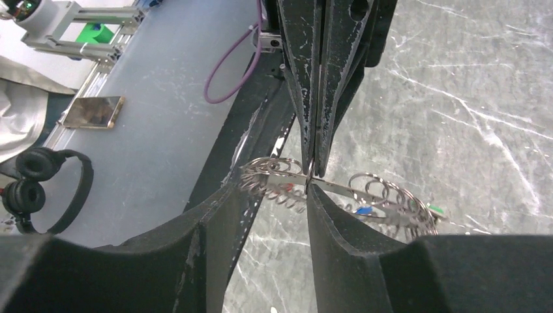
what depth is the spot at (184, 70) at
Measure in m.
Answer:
About 0.581 m.
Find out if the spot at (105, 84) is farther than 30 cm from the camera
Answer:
yes
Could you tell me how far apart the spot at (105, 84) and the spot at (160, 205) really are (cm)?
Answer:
roughly 38.2 cm
